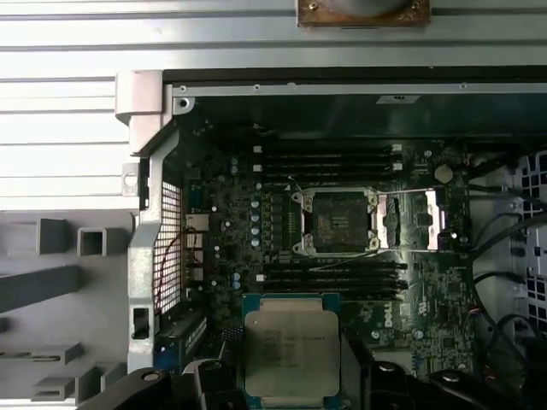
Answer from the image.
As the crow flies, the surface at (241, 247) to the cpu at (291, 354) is 22.2 centimetres.
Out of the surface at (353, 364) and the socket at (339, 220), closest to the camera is the surface at (353, 364).
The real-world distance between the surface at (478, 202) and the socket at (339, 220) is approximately 16.4 centimetres.
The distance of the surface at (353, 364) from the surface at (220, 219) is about 26.3 centimetres.
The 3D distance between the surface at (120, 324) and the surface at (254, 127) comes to 26.3 centimetres.
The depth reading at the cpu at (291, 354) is 15.1 centimetres.
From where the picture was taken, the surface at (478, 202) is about 38.2 centimetres away.
